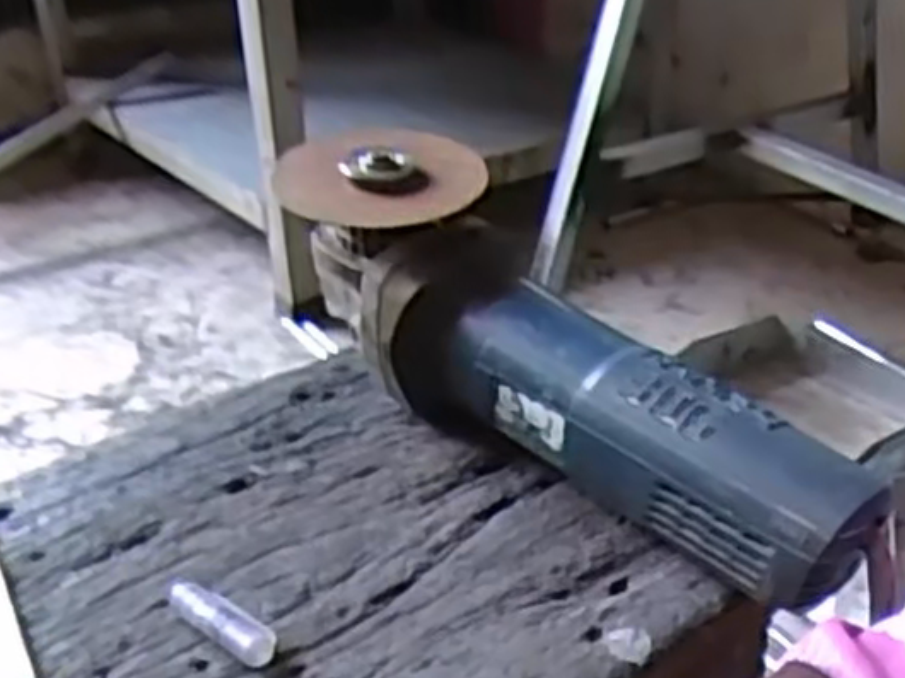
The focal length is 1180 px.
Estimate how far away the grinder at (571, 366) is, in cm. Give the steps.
Edges: (283, 156), (831, 595)
Real span ≈ 28.2 cm
Span in pixels = √((831 − 283)² + (595 − 156)²) = 702 px
Depth = focal length × real span ÷ span in pixels = 1180 × 28.2 ÷ 702 = 47.4 cm
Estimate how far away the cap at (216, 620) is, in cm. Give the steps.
Edges: (170, 586), (274, 658)
Real span ≈ 4.3 cm
Span in pixels = √((274 − 170)² + (658 − 586)²) = 126 px
Depth = focal length × real span ÷ span in pixels = 1180 × 4.3 ÷ 126 = 40.3 cm
